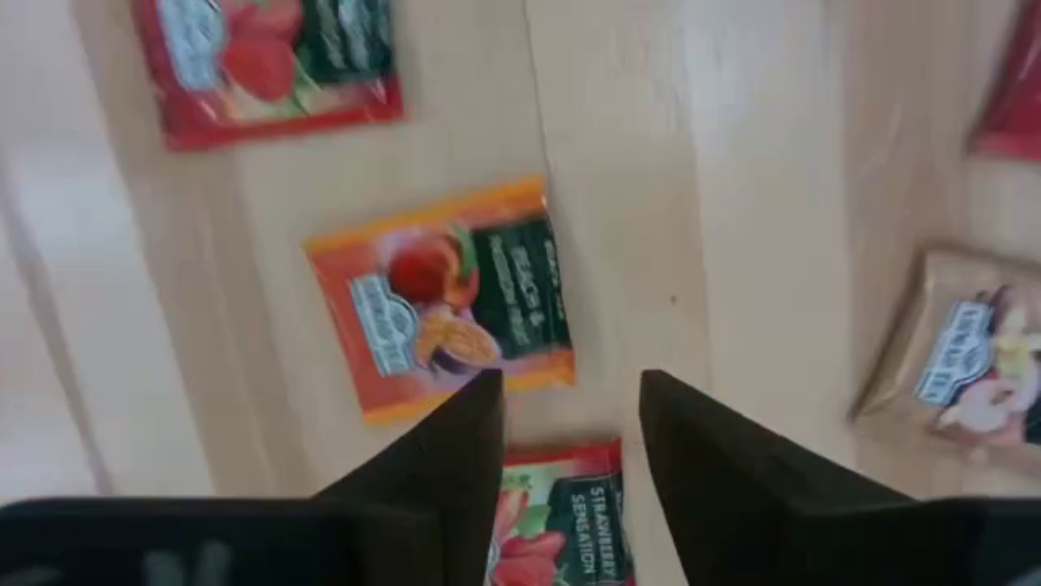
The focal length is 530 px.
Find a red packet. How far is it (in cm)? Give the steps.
Location: (272, 67)
Opposite edges: (151, 76), (392, 47)
Size in the image = sqrt((392 - 151)^2 + (76 - 47)^2) = 243 px
Actual size ≈ 7.5 cm
Distance = focal length * actual size / size in the image = 530 * 7.5 / 243 = 16.4 cm
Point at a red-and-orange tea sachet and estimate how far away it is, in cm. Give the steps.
Location: (439, 277)
Opposite edges: (335, 326), (559, 279)
Size in the image = sqrt((559 - 335)^2 + (326 - 279)^2) = 229 px
Actual size ≈ 7.4 cm
Distance = focal length * actual size / size in the image = 530 * 7.4 / 229 = 17.1 cm
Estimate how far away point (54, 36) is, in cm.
15.8
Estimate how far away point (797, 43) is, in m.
0.149
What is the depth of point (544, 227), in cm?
16.3
